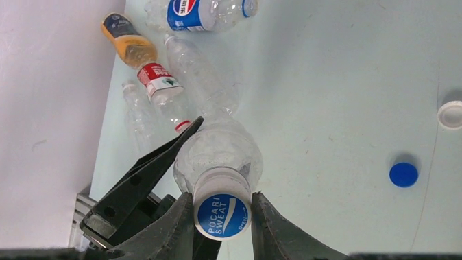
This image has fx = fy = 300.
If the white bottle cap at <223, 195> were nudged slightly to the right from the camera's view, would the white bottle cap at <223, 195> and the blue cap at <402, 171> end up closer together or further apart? Closer together
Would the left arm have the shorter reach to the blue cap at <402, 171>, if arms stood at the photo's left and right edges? No
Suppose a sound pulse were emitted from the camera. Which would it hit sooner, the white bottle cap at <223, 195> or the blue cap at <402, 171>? The white bottle cap
